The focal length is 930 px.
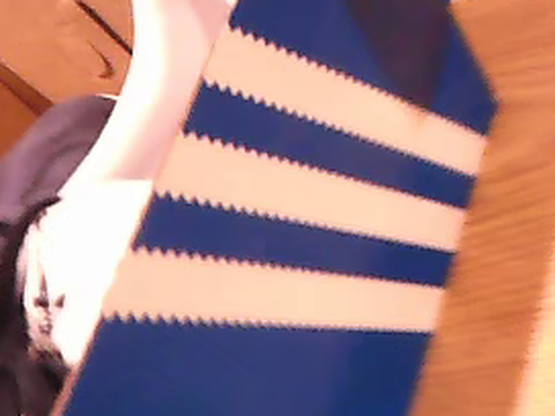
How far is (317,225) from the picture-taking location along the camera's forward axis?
0.663ft

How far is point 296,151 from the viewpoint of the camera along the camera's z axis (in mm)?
196

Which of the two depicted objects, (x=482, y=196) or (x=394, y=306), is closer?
(x=394, y=306)

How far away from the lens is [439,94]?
0.260 meters

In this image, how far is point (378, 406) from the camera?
227 mm

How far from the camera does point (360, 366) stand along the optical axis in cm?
22.0

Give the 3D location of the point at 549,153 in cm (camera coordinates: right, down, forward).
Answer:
(7.9, -1.5, 27.4)

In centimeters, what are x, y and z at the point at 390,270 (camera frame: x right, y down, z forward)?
(2.8, 1.6, 23.3)

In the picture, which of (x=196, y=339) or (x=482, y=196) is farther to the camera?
(x=482, y=196)

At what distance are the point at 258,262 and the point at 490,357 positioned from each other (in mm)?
92

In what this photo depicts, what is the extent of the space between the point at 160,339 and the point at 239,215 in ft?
0.105

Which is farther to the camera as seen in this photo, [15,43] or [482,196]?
[15,43]

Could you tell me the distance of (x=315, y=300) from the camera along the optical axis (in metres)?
0.201

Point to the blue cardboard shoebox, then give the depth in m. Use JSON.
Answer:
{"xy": [290, 200], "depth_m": 0.193}

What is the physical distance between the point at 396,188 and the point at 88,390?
4.60 inches

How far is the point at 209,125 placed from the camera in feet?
0.556

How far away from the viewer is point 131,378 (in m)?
0.150
